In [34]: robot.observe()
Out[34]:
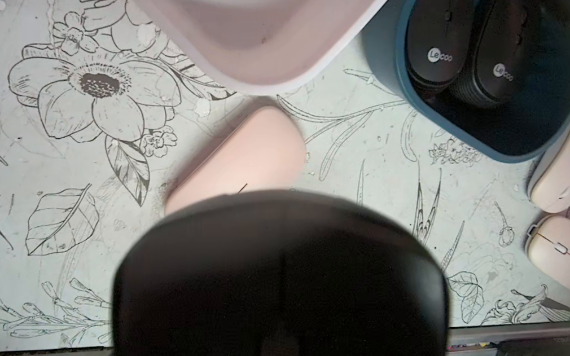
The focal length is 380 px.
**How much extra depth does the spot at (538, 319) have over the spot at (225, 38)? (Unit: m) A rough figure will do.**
0.20 metres

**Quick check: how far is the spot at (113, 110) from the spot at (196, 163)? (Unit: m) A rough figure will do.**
0.06 metres

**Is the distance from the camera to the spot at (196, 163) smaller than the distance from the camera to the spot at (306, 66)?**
Nope

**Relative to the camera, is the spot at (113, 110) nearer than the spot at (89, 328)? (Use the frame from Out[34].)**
Yep

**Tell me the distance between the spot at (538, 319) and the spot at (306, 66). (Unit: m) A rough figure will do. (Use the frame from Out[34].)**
0.42 metres

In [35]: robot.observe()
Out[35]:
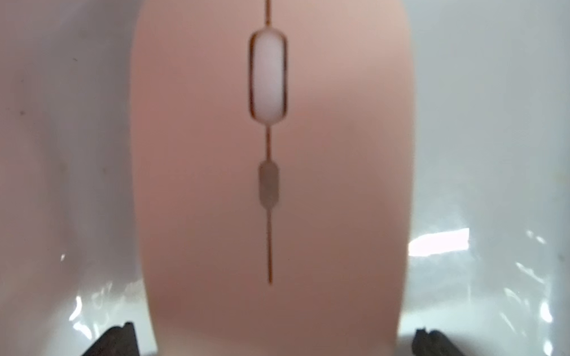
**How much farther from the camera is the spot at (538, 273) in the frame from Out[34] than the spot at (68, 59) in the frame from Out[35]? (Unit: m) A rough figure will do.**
0.34 metres

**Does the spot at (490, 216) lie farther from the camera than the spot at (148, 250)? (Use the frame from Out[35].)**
Yep

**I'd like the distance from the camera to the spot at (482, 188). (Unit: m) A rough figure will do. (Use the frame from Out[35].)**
0.10 metres

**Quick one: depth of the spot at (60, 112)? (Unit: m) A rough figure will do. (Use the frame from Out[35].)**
0.10 metres

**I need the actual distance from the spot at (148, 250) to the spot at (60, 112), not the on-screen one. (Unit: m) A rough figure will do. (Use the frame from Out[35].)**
0.04 metres

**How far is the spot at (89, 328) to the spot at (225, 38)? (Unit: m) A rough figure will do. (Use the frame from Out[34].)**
0.22 metres

